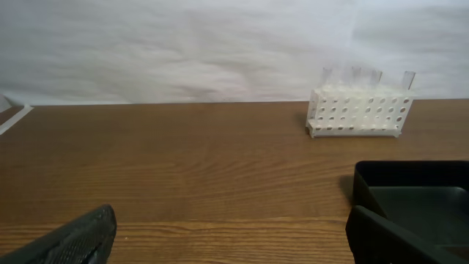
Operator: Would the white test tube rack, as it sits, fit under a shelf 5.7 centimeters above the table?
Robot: nope
